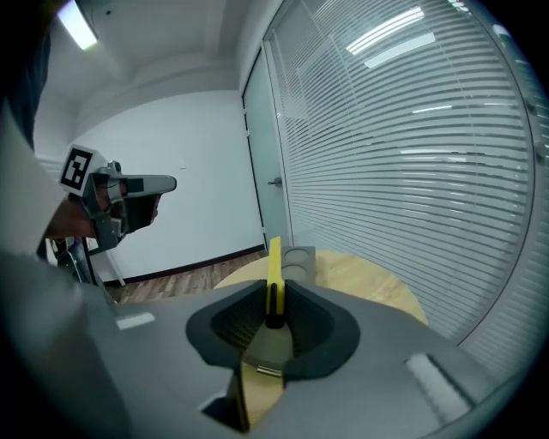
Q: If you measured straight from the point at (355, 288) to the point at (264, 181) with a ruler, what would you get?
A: 129.8 cm
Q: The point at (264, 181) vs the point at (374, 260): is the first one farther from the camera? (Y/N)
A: Y
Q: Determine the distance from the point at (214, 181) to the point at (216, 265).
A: 122.2 cm
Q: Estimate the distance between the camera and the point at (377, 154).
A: 34.2 cm
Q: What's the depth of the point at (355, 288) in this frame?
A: 30.8 cm
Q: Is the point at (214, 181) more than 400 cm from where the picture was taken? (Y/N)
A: N
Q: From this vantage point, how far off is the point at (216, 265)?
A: 178.9 cm
